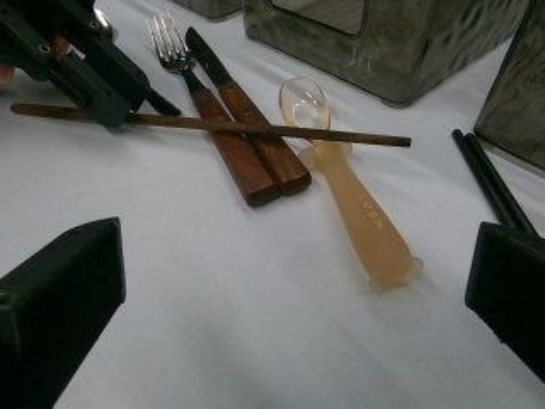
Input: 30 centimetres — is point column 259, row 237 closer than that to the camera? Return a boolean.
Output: True
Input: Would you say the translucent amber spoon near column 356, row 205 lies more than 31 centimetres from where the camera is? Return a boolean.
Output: False
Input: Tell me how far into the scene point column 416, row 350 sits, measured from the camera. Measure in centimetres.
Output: Depth: 12.9 centimetres.
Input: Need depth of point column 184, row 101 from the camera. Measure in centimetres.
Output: 23.7 centimetres or so.
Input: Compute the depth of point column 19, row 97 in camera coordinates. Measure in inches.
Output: Approximately 10.1 inches.
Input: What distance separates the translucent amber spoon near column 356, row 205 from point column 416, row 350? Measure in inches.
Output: It comes to 2.3 inches.
